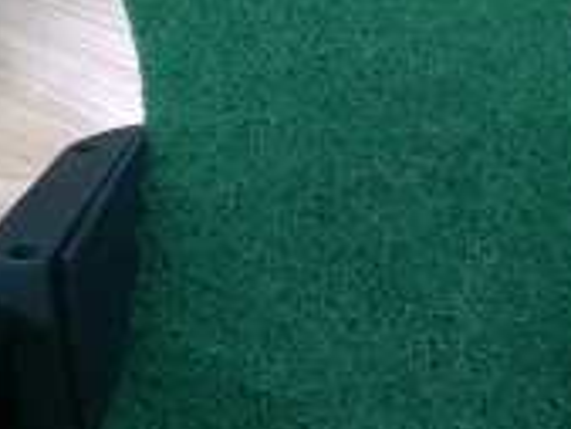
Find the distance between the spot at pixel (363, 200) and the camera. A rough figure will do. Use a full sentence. Looking through the camera, the spot at pixel (363, 200) is about 9 centimetres away.
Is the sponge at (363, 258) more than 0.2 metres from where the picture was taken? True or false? False
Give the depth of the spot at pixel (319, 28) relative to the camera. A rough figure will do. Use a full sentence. The camera is separated from the spot at pixel (319, 28) by 9 centimetres.
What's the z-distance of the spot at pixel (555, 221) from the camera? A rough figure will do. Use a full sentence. Relative to the camera, the spot at pixel (555, 221) sits at a depth of 9 centimetres.
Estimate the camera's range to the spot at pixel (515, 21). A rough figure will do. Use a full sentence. The camera sees the spot at pixel (515, 21) at a depth of 9 centimetres.
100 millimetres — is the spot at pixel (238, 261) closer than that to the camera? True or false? True
